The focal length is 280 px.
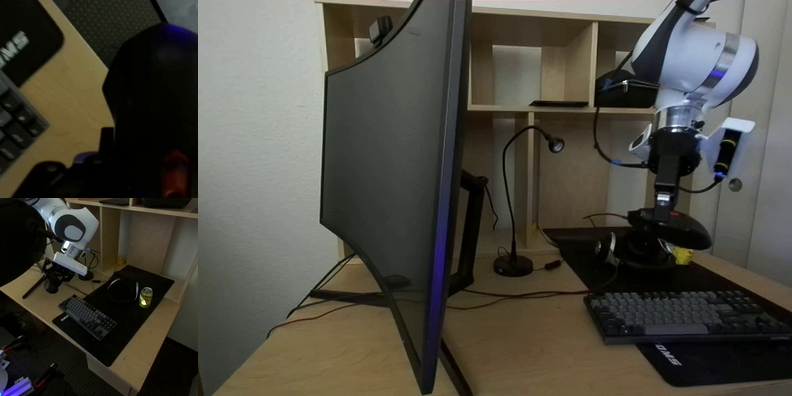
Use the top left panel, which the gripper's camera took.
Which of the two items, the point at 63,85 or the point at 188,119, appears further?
the point at 63,85

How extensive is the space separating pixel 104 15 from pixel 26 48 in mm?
1036

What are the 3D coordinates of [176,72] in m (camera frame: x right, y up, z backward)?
(0.041, 0.014, -0.143)

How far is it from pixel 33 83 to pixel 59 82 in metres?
0.04

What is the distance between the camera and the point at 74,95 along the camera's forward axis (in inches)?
15.41

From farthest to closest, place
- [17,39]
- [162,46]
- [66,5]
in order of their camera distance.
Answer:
[66,5], [17,39], [162,46]

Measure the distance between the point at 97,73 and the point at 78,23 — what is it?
2.959 ft

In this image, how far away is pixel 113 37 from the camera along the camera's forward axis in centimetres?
136.4

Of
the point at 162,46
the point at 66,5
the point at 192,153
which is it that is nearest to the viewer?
the point at 192,153

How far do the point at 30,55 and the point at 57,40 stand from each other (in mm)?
39

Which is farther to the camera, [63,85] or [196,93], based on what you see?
[63,85]

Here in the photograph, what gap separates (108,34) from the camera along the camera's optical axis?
135.0cm

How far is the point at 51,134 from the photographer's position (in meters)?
0.39

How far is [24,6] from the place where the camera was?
318 millimetres

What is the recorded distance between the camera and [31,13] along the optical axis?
0.32m

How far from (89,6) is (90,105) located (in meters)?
0.94

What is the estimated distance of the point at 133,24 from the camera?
4.635ft

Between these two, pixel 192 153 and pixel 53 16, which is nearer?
pixel 192 153

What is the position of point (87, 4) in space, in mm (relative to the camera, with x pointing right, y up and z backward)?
(-48, 415, -1251)

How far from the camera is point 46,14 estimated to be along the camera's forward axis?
33.5 centimetres

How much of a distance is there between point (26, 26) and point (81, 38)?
7.4 centimetres

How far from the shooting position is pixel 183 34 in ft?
0.51

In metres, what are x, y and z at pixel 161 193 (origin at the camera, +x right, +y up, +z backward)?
(0.028, -0.042, -0.122)
